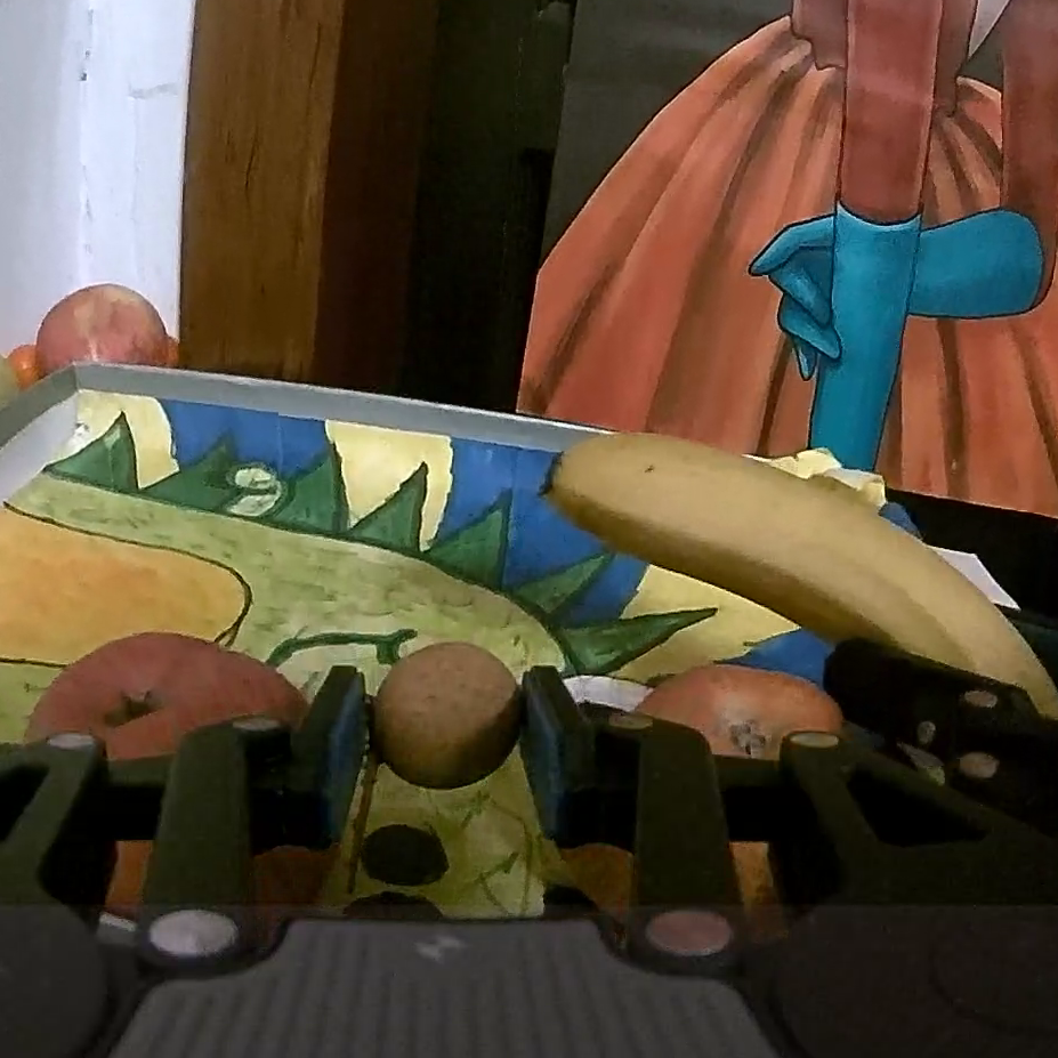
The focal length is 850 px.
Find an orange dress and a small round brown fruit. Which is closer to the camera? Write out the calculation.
Orange dress: at (848, 99), depth ≈ 52.5 cm
Small round brown fruit: at (449, 702), depth ≈ 13.7 cm
Comparison: 13.7 < 52.5
Answer: small round brown fruit
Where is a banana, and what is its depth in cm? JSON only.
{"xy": [805, 548], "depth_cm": 17.2}
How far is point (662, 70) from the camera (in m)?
0.541
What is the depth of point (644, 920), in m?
0.060
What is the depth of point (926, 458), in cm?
63.4
